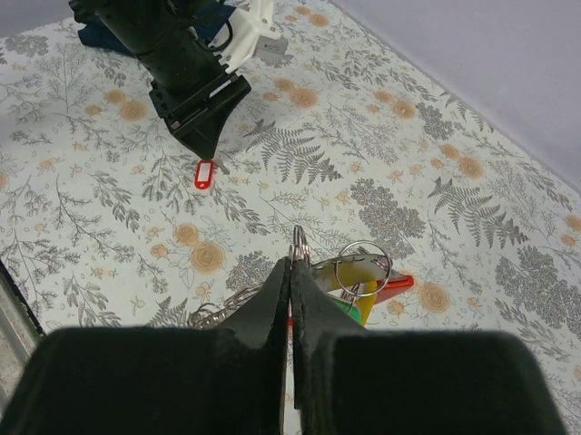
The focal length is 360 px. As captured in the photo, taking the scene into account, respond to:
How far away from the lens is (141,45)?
1.030 ft

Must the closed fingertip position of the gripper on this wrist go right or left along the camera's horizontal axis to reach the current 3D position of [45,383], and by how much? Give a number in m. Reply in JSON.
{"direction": "left", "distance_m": 0.021}

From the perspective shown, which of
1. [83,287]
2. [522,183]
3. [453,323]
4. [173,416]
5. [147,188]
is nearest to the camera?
[173,416]

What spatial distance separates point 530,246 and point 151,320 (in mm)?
516

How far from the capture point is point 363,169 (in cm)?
52.9

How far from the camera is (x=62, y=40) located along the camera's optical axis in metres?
0.569

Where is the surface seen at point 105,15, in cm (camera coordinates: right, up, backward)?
(-15.2, 16.7, -28.4)

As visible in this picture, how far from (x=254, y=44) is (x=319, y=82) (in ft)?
0.848

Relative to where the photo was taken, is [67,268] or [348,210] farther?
[348,210]

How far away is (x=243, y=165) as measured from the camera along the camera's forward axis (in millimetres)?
503

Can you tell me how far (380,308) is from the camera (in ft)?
1.417

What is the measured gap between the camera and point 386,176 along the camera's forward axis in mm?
529

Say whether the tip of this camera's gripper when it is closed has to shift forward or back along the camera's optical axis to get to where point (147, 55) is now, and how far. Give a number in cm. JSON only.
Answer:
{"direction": "forward", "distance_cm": 17.5}

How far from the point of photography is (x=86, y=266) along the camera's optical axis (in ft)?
1.335

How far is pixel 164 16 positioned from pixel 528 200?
1.816ft

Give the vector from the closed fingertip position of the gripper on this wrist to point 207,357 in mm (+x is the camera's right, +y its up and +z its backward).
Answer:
(-7, 6, 117)

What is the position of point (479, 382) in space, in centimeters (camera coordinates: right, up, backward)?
(1.6, -1.4, -3.1)

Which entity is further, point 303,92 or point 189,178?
point 303,92

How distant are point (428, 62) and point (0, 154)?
2.295 ft

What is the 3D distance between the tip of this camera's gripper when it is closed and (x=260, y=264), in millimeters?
293

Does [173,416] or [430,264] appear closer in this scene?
[173,416]

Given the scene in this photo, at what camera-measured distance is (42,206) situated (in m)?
0.434

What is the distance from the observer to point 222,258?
43.4 centimetres

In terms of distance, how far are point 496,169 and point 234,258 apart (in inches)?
17.32

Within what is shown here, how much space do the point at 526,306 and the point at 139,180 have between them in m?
0.536

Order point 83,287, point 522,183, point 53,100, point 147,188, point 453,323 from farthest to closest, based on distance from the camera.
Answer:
1. point 522,183
2. point 53,100
3. point 147,188
4. point 453,323
5. point 83,287

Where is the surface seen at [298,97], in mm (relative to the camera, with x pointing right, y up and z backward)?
(7, 204, -581)
